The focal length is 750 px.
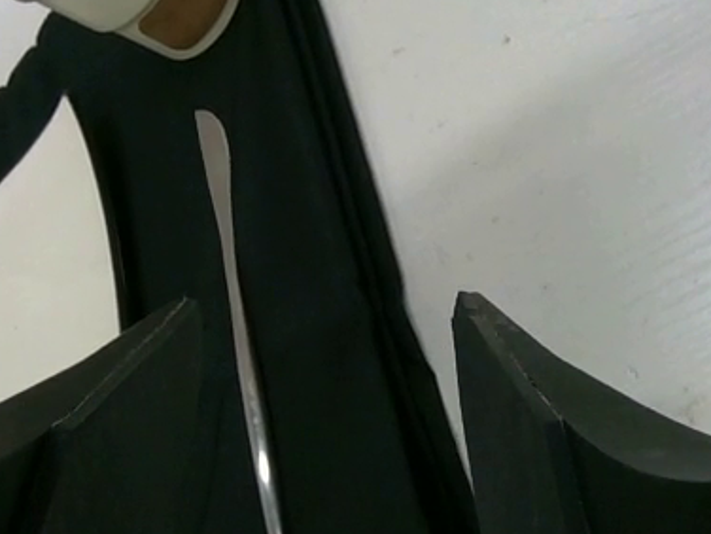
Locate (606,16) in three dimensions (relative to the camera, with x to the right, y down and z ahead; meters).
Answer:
(0.081, -0.081, 0.235)

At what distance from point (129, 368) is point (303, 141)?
0.20 m

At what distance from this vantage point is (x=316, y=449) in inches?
10.40

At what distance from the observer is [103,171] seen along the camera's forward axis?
36.5 centimetres

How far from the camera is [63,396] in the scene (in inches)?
3.74

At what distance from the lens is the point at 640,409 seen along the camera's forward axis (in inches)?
3.51

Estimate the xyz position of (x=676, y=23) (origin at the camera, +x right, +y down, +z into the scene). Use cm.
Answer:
(9.7, -7.4, 22.1)

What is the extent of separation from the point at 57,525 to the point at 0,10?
1.770ft

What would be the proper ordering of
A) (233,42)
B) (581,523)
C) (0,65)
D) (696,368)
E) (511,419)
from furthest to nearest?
(0,65)
(233,42)
(696,368)
(511,419)
(581,523)

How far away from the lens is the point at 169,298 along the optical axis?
1.094 ft

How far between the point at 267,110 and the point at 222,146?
29 millimetres

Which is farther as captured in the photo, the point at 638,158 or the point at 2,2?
the point at 2,2

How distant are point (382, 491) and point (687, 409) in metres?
0.10

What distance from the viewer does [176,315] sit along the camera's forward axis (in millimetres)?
131

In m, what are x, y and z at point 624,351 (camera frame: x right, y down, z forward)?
(0.077, 0.024, 0.215)

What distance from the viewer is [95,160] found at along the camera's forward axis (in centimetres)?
36.5

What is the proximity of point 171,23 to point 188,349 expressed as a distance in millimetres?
232

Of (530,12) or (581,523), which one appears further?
(530,12)

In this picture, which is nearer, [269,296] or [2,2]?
[269,296]

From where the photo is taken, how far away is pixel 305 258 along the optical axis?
0.938ft

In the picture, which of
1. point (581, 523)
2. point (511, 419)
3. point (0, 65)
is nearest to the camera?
point (581, 523)

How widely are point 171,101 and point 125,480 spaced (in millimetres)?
289

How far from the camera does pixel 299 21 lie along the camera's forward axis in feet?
1.03
